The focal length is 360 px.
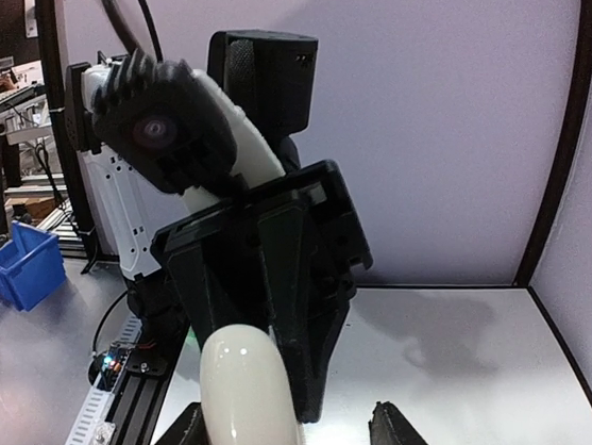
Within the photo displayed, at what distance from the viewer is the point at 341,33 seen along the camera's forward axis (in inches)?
21.21

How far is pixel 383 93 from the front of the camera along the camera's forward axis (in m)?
0.584

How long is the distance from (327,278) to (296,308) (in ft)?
0.166

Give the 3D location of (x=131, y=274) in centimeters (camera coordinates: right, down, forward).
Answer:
(-23.2, 7.1, 47.4)

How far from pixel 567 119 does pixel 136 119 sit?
0.762 m

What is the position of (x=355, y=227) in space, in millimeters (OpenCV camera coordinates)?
(28, 2, 170)

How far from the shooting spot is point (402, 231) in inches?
28.19

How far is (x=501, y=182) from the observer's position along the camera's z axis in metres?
0.648

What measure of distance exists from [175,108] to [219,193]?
6.5cm

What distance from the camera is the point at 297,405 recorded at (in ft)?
0.366

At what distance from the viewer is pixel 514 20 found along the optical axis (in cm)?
49.6

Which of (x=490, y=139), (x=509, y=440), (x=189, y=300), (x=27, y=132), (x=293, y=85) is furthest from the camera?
(x=27, y=132)

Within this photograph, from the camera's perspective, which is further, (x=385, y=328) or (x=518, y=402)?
(x=385, y=328)

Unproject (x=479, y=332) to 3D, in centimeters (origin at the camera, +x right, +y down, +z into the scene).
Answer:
(34.5, 20.3, 60.1)

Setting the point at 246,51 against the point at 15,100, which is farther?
the point at 15,100

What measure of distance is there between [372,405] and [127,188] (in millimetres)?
463

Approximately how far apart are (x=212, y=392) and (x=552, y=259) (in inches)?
32.24

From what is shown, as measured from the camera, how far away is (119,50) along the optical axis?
1.834ft

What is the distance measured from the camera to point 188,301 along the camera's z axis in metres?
0.138

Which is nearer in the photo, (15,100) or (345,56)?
(345,56)

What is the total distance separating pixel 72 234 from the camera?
2.779ft

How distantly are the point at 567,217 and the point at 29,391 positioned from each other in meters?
1.065

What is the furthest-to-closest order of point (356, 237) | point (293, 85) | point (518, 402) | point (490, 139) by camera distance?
point (490, 139), point (518, 402), point (293, 85), point (356, 237)
